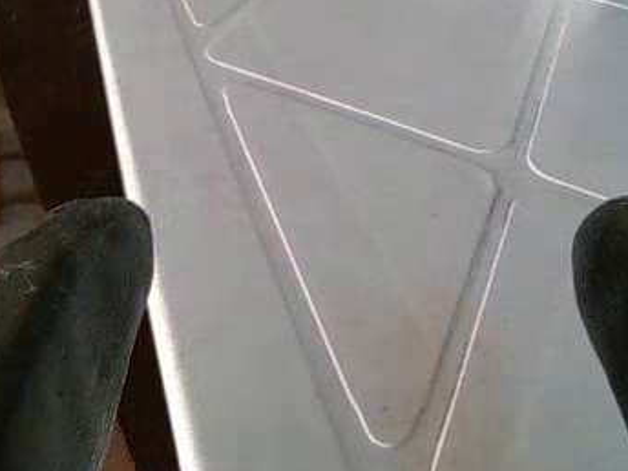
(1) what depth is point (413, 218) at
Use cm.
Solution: 17.6 cm.
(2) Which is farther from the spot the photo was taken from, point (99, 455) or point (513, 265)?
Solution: Point (513, 265).
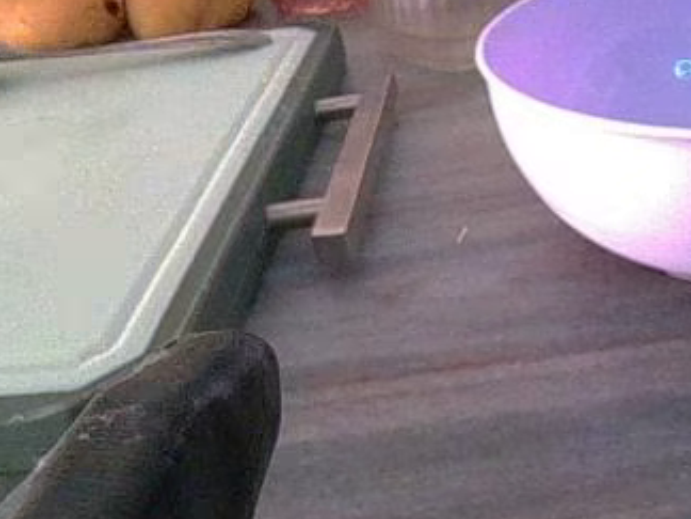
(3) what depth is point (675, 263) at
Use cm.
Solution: 19.9 cm.
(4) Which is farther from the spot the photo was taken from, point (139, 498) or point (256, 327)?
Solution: Point (256, 327).
